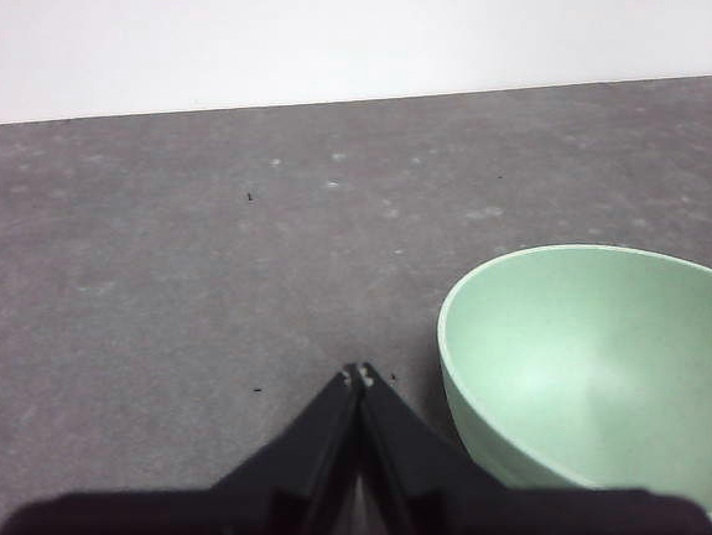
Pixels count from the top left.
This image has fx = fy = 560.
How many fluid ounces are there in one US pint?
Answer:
There are 16 US fluid ounces in one US pint.
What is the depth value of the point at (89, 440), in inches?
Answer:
Approx. 10.9 inches
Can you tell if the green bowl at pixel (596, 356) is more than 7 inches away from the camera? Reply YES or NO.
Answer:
YES
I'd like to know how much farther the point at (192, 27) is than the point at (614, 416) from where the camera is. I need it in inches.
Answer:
Approx. 15.8 inches
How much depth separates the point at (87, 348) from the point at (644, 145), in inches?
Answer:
Approx. 10.5 inches
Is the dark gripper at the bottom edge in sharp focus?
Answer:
No, the gripper looks blurry, especially toward the bottom edge.
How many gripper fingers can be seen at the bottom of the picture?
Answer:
Two fingers.
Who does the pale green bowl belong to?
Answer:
I can't tell from the photo who owns the bowl.
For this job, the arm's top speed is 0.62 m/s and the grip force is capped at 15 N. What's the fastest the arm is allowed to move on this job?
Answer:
The arm may move at up to 0.62 m/s.
